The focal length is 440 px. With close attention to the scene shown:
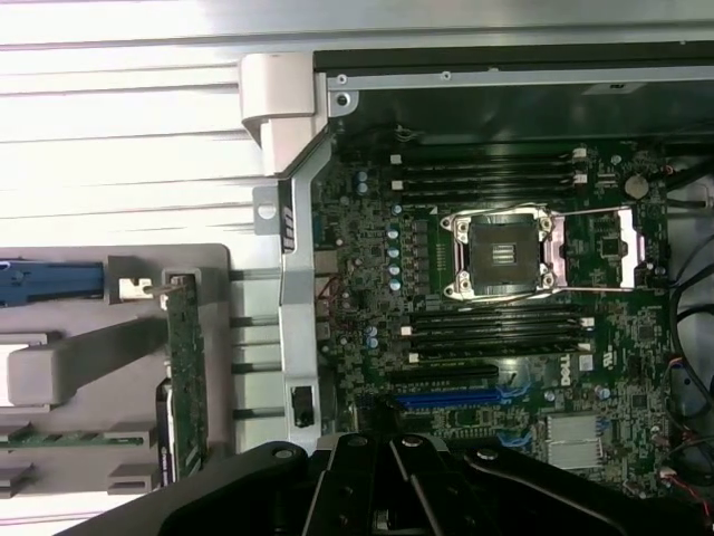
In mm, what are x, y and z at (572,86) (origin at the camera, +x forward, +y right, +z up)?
(217, 108, 93)

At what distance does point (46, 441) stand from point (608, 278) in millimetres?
479

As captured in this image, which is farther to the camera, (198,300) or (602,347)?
(602,347)

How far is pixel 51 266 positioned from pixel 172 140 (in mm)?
149

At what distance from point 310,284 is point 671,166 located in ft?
1.147

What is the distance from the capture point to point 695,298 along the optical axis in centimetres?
38.1

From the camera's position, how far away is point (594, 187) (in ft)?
1.187

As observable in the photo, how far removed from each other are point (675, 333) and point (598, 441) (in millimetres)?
111

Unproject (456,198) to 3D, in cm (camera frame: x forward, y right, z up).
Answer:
(35.7, 8.2, 6.1)

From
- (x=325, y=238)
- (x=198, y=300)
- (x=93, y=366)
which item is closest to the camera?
(x=93, y=366)

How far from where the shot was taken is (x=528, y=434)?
35.7 centimetres

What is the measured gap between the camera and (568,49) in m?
0.209

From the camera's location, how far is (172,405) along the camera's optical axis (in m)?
0.294

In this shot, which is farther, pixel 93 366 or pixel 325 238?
pixel 325 238

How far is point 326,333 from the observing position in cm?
34.4

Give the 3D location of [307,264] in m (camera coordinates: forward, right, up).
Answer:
(0.222, -0.025, 0.005)

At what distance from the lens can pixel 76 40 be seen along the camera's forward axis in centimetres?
36.6

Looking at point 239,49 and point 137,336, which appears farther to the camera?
point 239,49

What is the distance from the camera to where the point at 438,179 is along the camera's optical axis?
35.5cm

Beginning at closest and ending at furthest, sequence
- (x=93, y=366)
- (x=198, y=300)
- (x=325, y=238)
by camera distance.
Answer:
(x=93, y=366) < (x=198, y=300) < (x=325, y=238)

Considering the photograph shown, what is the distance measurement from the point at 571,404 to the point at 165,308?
0.329 meters

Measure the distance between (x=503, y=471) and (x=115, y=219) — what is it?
375 millimetres

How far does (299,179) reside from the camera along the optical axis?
8.73 inches
